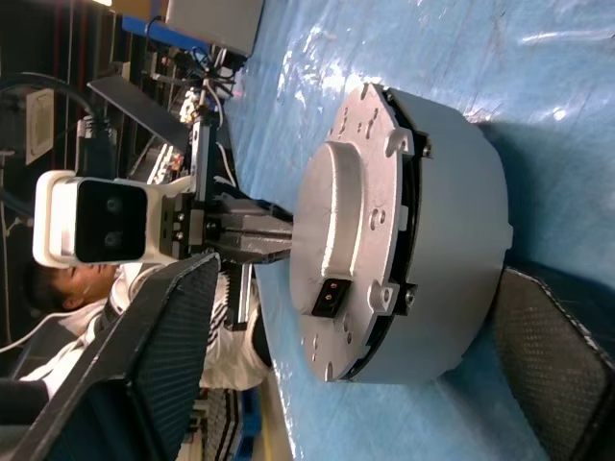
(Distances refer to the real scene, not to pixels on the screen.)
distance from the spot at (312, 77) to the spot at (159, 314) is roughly 27.0 centimetres
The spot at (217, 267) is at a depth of 9.8 centimetres.
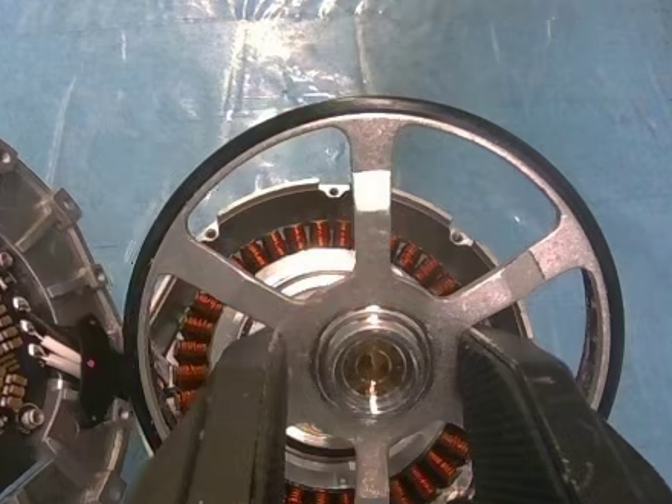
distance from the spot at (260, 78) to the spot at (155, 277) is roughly 11.5 centimetres
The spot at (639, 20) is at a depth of 24.4 centimetres.
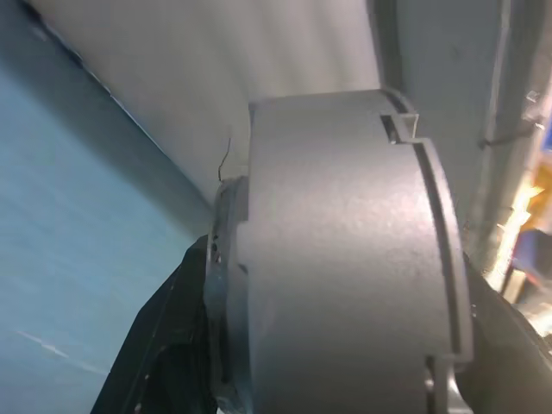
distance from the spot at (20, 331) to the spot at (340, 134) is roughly 19.5 centimetres
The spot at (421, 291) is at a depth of 5.7 centimetres.
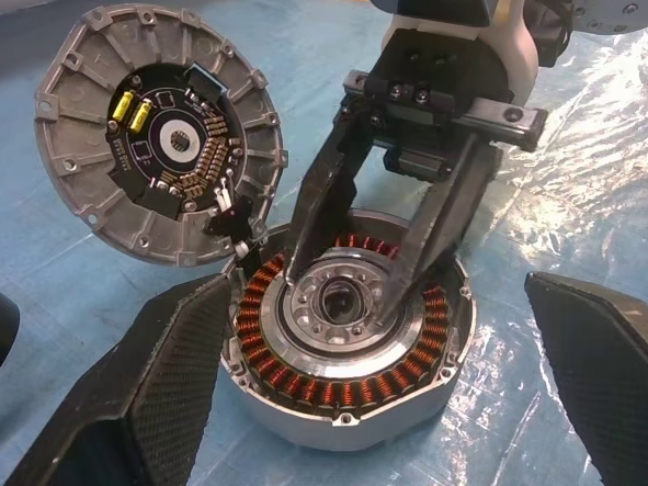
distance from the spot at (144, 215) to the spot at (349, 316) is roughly 7.9 centimetres
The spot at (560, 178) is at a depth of 25.0 centimetres.
